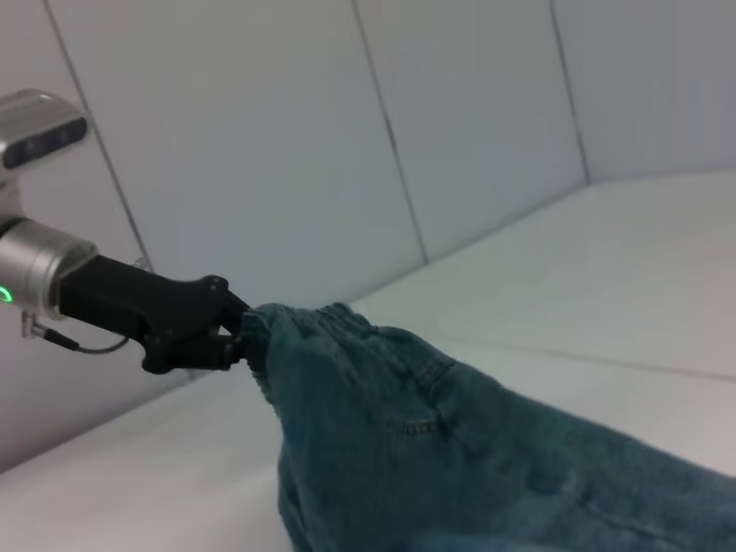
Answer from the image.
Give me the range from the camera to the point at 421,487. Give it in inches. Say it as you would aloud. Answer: seventeen inches
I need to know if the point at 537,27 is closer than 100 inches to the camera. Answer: yep
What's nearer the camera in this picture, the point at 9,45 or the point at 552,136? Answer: the point at 9,45
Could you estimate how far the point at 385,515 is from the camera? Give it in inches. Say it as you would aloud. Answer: sixteen inches
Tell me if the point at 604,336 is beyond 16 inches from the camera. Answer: yep
